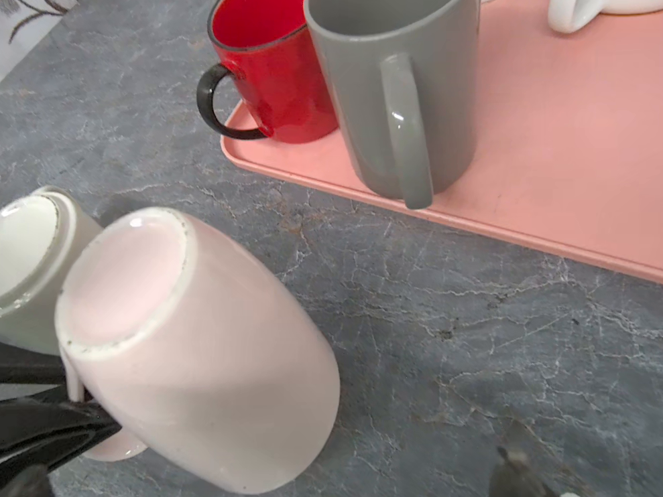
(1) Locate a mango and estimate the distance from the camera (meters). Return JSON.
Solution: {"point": null, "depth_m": null}
